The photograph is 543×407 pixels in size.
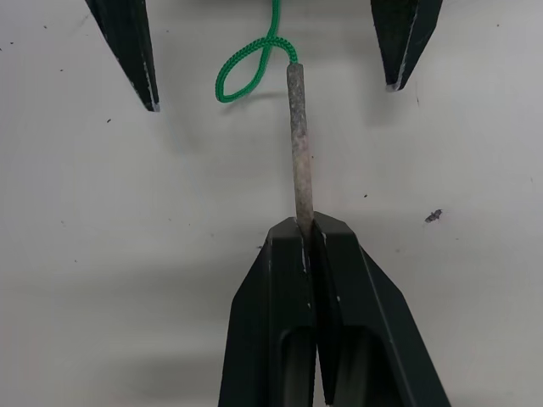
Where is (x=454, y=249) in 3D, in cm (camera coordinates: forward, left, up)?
(11.4, -6.3, -1.7)

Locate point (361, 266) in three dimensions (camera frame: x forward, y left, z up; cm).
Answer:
(6.9, -1.9, -1.4)

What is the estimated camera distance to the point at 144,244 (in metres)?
0.110

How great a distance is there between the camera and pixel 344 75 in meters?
0.126

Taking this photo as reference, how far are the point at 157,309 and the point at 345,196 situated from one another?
0.073 metres

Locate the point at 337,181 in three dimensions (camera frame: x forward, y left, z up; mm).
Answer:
(117, -23, 7)

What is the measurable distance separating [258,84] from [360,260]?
0.081 meters

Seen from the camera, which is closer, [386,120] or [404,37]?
[404,37]

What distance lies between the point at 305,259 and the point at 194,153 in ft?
0.211

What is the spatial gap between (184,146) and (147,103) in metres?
0.026

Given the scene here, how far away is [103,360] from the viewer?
101 mm

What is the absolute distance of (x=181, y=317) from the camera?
10.5 cm

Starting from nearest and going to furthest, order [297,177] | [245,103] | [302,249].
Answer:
[302,249], [297,177], [245,103]

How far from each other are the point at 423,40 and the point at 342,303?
76mm

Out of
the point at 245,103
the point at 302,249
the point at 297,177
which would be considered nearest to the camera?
the point at 302,249

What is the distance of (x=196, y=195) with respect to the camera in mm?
114

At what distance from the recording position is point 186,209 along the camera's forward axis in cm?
11.3

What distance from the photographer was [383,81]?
0.126m

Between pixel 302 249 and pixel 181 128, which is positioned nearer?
pixel 302 249

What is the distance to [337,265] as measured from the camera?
2.74 inches

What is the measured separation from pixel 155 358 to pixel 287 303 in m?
0.063

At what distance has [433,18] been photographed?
8.9 cm

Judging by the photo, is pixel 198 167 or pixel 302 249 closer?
pixel 302 249
